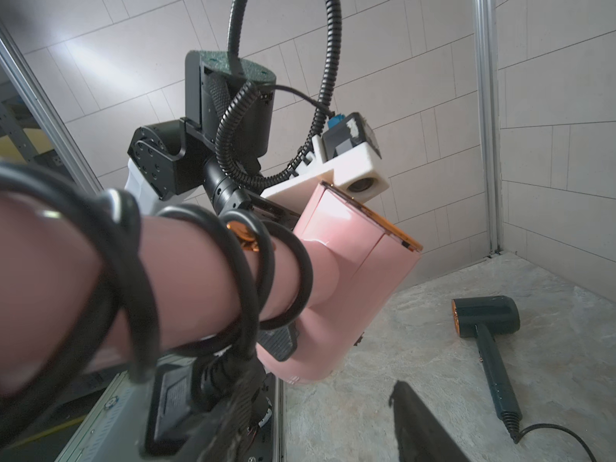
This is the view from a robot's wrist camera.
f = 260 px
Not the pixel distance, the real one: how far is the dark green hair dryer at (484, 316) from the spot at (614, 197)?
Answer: Roughly 318 mm.
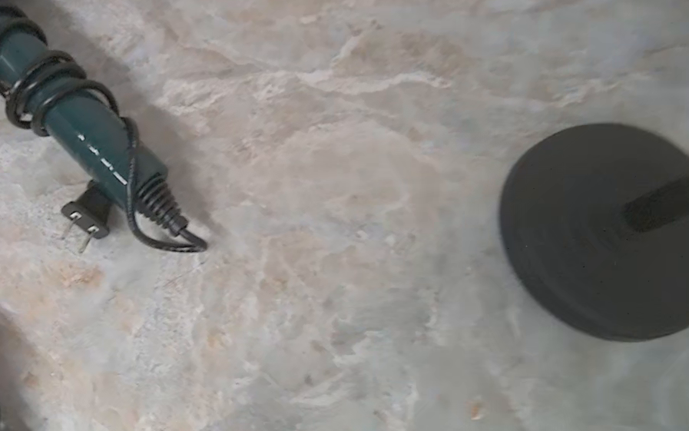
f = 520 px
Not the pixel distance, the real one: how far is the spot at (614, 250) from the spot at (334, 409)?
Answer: Roughly 171 mm.
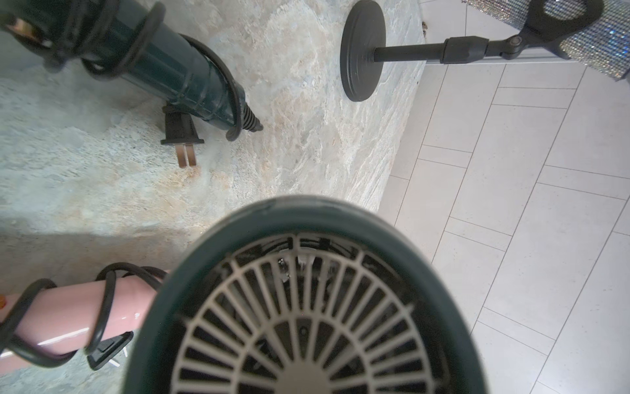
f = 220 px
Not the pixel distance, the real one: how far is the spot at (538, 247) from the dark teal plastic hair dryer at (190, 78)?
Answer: Roughly 729 mm.
